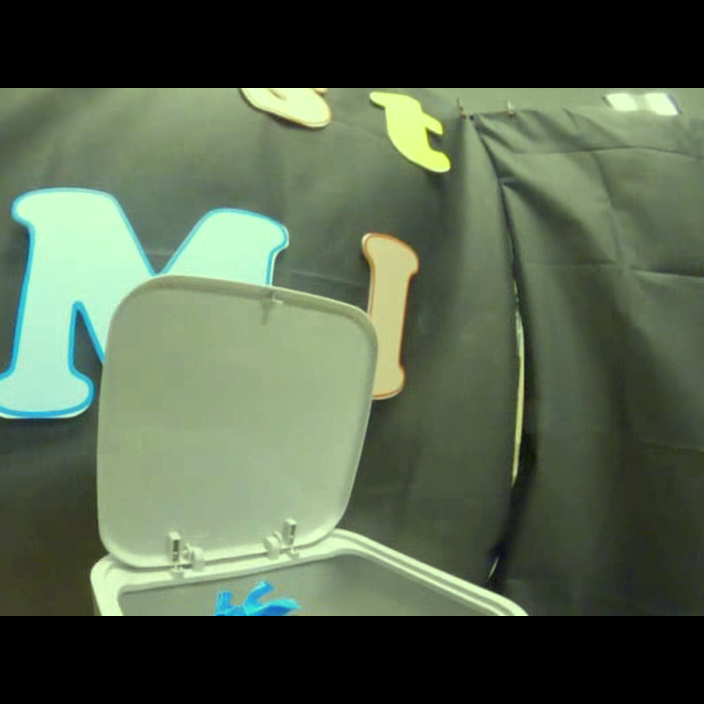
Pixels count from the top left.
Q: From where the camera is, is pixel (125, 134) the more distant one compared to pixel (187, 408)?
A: Yes
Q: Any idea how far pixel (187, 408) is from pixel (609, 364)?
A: distance from pixel (187, 408) to pixel (609, 364) is roughly 29.4 in
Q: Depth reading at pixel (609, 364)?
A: Looking through the camera, pixel (609, 364) is about 27.6 in away.
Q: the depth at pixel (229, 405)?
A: From where the picture was taken, pixel (229, 405) is about 9.9 in away.
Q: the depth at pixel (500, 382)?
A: The camera is separated from pixel (500, 382) by 30.9 in.
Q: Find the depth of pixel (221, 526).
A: Pixel (221, 526) sits 9.7 in from the camera.
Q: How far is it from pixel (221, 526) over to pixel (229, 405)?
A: Pixel (221, 526) and pixel (229, 405) sit about 3.6 in from each other.
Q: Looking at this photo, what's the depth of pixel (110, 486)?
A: Pixel (110, 486) lies at roughly 7.9 in from the camera.
